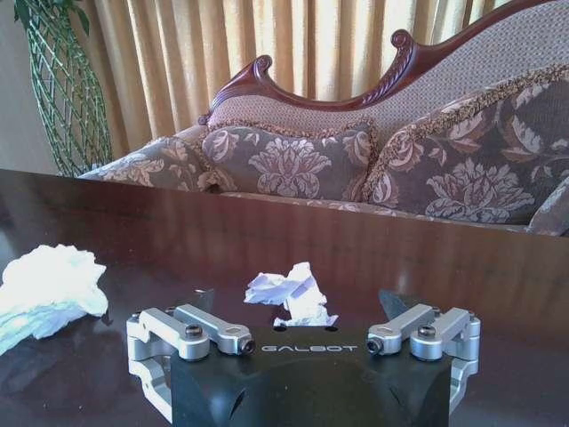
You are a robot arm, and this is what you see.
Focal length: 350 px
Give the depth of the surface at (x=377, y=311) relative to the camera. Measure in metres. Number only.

0.23

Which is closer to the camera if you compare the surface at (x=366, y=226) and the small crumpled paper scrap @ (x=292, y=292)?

small crumpled paper scrap @ (x=292, y=292)

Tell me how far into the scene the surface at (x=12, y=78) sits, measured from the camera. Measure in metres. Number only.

2.24

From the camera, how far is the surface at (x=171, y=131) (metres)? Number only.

2.41

